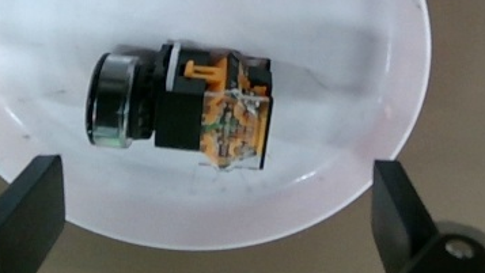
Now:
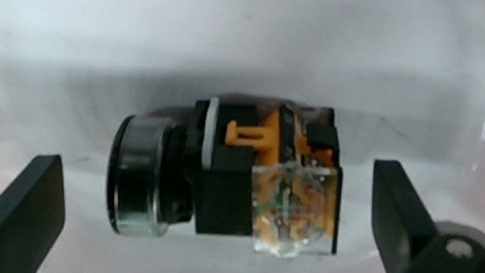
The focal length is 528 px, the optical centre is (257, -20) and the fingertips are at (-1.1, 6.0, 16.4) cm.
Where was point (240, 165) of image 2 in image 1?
[195, 90]
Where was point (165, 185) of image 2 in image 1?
[133, 105]
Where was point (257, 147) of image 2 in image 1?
[209, 80]
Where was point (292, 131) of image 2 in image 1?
[237, 72]
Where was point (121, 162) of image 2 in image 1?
[100, 86]
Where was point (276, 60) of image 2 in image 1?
[229, 16]
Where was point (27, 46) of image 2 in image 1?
out of view
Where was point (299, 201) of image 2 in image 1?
[238, 123]
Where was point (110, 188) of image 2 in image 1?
[90, 106]
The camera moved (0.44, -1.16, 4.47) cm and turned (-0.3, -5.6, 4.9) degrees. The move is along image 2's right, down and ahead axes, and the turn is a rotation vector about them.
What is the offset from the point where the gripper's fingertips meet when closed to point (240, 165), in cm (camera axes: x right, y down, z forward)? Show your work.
Match in image 1: (195, 90)
Lens distortion: small
Without the rotation = (195, 90) rotated by (0.3, 5.6, -4.9) degrees = (256, 89)
Disparity in y = 89 - 165 = -76 px
Pixels from centre = 89 - (-20) = 109 px
Depth = (focal length * move down - pixels from centre * move ahead) / disparity = (528 * (-1.16) - 109 * 4.47) / (-76) = (-612.48 - 487.23) / (-76) = -1099.71 / (-76) = 14.5 cm
Right of the camera = (x - centre x) * depth / focal length = (240 - 257) * 14.5 / 528 = -0.5 cm
Down from the camera = (y - centre y) * depth / focal length = (165 - (-20)) * 14.5 / 528 = 5.1 cm
Offset = (right, down, depth) - fingertips = (-0.5, 5.1, 14.5) - (-1.1, 6.0, 16.4) = (0.6, -0.9, -1.9) cm
If I closed now, would that point be between the fingertips? maybe
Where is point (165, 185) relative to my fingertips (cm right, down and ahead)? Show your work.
Match in image 1: (133, 105)
Lens distortion: small
Without the rotation = (133, 105) rotated by (0.3, 5.6, -4.9) degrees = (197, 108)
Disparity in y = 108 - 185 = -77 px
Pixels from centre = 108 - (-20) = 128 px
Depth = (focal length * move down - pixels from centre * move ahead) / disparity = (528 * (-1.16) - 128 * 4.47) / (-77) = (-612.48 - 572.16) / (-77) = -1184.64 / (-77) = 15.4 cm
Right of the camera = (x - centre x) * depth / focal length = (165 - 257) * 15.4 / 528 = -2.7 cm
Down from the camera = (y - centre y) * depth / focal length = (185 - (-20)) * 15.4 / 528 = 6.0 cm
Offset = (right, down, depth) - fingertips = (-2.7, 6.0, 15.4) - (-1.1, 6.0, 16.4) = (-1.6, 0.0, -1.0) cm
If I closed now, would that point be between the fingertips? yes
